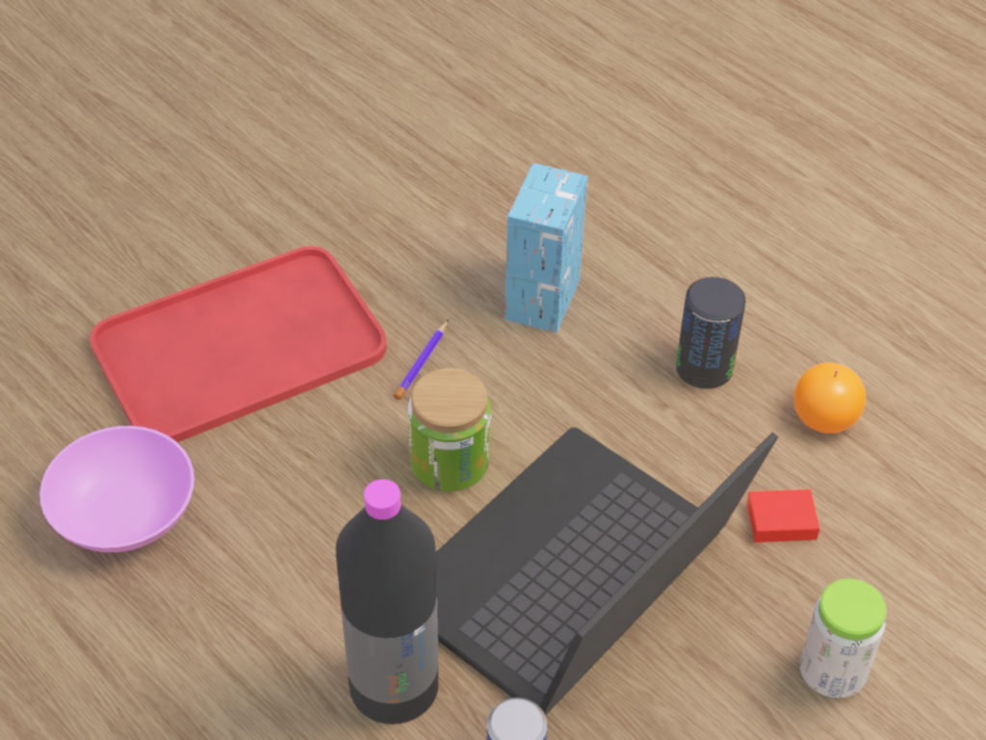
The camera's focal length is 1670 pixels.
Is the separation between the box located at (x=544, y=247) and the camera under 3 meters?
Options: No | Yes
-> Yes
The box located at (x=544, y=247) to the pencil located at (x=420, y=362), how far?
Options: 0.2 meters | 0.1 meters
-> 0.2 meters
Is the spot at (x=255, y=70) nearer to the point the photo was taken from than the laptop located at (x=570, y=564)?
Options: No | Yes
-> No
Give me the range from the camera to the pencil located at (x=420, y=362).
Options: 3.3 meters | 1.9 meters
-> 1.9 meters
